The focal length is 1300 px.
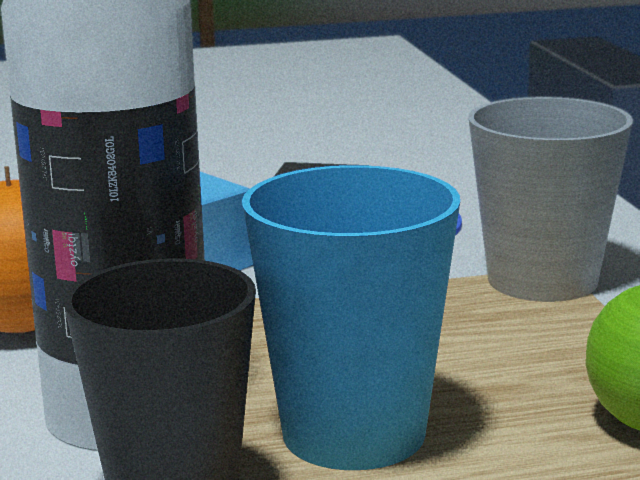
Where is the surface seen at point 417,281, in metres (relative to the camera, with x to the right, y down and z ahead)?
(0.038, 0.016, 0.508)

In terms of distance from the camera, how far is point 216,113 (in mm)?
1081

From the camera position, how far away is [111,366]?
0.467 m

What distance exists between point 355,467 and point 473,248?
0.266 meters

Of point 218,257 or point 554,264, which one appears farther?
point 218,257

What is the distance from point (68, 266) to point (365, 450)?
143mm

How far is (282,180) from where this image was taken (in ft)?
1.833

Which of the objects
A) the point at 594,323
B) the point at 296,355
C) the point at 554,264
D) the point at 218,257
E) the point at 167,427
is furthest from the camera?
the point at 218,257

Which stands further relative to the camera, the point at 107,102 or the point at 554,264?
the point at 554,264

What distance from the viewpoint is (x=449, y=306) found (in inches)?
27.41

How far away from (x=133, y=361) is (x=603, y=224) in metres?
0.318

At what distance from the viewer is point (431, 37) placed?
4.891m

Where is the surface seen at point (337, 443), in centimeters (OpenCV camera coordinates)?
(0.7, 8.4, 53.4)

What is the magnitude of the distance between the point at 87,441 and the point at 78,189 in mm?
115

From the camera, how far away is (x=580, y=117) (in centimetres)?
72.7

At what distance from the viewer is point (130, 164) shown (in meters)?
0.516

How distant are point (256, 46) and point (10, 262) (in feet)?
2.377

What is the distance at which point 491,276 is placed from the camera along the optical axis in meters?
0.717

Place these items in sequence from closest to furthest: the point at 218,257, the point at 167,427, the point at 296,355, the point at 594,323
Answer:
the point at 167,427
the point at 296,355
the point at 594,323
the point at 218,257

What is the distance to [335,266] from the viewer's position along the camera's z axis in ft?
1.626

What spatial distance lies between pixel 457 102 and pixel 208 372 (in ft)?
2.187

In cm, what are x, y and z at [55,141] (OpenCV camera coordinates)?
(-10.4, -3.9, 51.3)
